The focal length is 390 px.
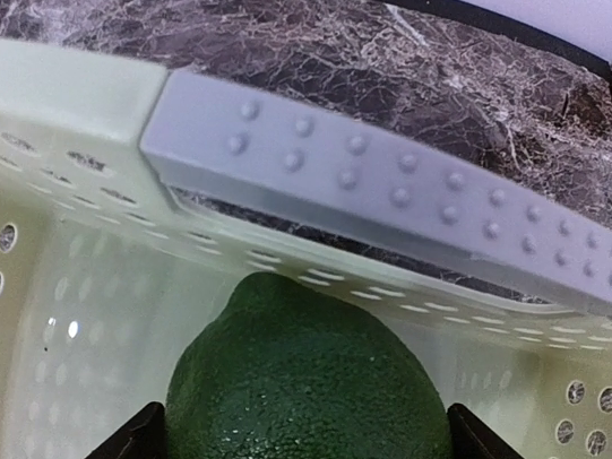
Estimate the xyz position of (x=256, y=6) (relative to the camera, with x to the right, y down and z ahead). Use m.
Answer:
(-0.020, -0.090, 0.138)

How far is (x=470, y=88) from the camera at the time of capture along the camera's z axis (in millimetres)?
147

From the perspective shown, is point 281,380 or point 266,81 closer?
point 281,380

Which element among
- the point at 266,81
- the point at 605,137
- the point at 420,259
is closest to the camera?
the point at 420,259

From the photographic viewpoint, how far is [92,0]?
0.129m

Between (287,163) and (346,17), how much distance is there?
0.431 feet

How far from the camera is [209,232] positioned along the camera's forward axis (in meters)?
0.076

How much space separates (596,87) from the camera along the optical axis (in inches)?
6.47

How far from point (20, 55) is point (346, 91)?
0.116 m

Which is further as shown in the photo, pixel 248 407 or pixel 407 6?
pixel 407 6

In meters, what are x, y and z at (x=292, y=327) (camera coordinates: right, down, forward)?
(-0.003, 0.021, 0.080)

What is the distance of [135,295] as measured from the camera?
111 mm

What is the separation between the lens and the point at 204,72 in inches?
5.11

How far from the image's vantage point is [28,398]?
0.324ft

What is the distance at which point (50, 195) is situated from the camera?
0.277 ft

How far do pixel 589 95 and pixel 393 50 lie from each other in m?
0.119

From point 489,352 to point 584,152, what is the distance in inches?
4.40

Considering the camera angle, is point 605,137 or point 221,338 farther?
point 605,137

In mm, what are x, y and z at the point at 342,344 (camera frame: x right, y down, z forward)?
(7, 24, 77)

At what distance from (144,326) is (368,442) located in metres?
0.076

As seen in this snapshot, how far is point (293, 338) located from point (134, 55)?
4.69 inches

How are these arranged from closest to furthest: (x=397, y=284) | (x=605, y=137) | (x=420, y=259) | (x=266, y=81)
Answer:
(x=420, y=259)
(x=397, y=284)
(x=266, y=81)
(x=605, y=137)

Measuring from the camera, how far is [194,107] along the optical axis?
41 mm
